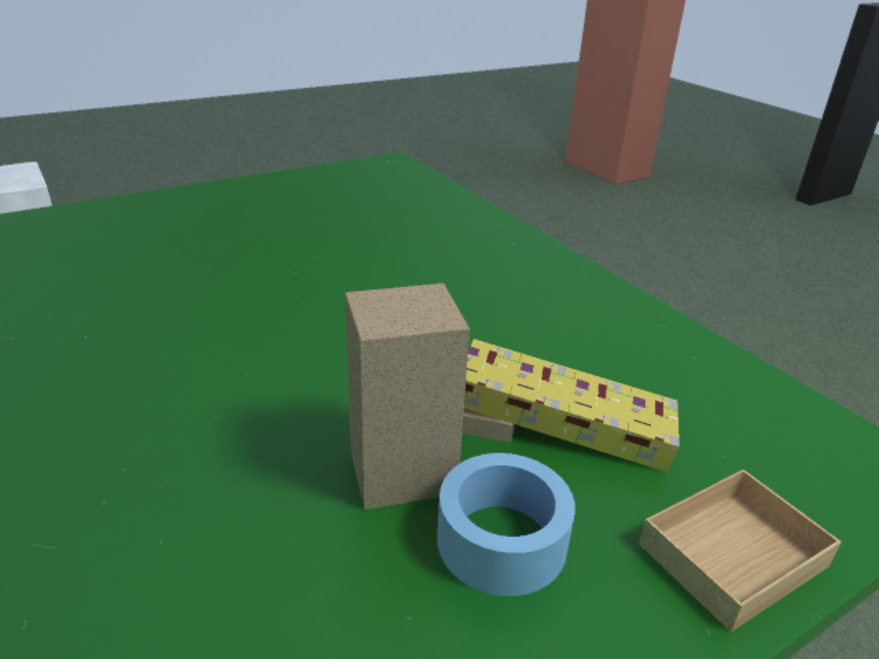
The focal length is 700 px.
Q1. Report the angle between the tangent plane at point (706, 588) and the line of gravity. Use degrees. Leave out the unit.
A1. 0

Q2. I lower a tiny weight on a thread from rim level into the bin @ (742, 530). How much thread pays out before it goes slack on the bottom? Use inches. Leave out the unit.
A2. 1.1

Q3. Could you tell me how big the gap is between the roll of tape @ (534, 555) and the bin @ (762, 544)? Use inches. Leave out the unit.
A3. 2.4

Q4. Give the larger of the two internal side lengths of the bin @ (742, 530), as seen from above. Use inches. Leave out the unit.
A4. 4.5

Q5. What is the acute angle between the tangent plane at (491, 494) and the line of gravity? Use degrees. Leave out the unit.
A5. 0

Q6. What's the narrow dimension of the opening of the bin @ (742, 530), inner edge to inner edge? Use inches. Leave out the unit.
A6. 3.5

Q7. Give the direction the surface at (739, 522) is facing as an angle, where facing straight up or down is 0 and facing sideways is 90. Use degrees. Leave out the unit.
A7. 0

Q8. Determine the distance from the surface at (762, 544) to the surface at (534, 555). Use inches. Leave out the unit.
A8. 8.3

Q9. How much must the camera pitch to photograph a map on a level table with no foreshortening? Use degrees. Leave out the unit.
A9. 58

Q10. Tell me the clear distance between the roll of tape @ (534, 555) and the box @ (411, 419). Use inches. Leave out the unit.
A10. 0.4

